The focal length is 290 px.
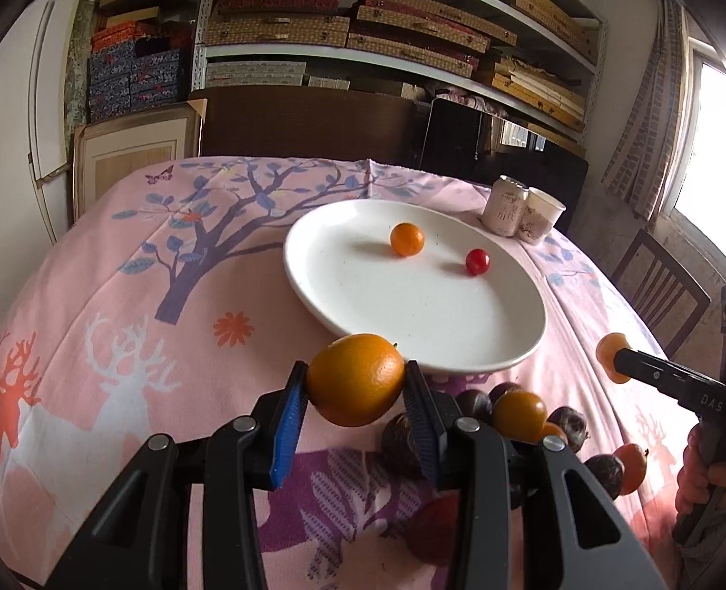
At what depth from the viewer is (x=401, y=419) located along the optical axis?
0.159 metres

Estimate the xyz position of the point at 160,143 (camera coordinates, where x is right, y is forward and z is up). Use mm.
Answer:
(-761, 801, 578)

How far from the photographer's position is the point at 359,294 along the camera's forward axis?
25.5cm

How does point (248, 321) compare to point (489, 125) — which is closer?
point (248, 321)

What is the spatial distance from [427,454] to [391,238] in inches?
10.13

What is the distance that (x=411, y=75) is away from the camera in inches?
39.77

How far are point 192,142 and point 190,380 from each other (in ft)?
3.446

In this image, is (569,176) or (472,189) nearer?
(472,189)

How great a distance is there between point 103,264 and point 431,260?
1.196 ft

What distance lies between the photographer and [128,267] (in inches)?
8.87

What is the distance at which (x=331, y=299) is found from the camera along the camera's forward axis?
0.789ft

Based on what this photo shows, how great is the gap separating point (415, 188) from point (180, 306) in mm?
436

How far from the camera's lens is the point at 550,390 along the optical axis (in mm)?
216

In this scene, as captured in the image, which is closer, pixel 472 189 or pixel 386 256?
pixel 386 256

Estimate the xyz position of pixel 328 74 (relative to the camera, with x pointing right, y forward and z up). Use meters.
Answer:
(-0.138, 0.958, 0.916)

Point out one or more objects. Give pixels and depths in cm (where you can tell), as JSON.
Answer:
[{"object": "white plate", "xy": [407, 313], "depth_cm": 24.9}, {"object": "red cherry tomato", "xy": [476, 262], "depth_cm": 30.5}, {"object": "small orange fruit", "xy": [407, 239], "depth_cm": 30.1}, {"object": "wooden chair", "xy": [663, 294]}]

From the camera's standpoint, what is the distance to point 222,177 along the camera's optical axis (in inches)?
16.32

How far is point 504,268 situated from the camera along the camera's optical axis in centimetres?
31.4
